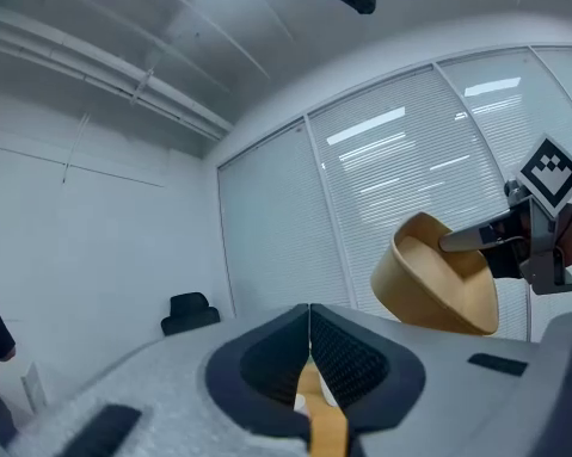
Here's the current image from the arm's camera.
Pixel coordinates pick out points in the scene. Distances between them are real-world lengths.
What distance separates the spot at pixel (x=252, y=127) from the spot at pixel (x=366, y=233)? The distance is about 147.4 cm.
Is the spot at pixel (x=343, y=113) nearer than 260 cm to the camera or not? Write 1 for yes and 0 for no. 1
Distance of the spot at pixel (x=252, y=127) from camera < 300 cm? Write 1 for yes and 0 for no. 1
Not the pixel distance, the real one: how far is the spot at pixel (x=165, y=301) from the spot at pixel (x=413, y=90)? Just about 255.0 cm.
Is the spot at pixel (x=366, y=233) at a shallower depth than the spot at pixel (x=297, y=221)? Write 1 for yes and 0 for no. 1
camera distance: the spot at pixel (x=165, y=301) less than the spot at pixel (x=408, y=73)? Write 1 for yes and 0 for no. 0
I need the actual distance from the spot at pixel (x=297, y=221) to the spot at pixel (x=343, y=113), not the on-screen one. Close to 89.5 cm.
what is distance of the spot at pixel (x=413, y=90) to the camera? Roughly 87.5 cm from the viewpoint.
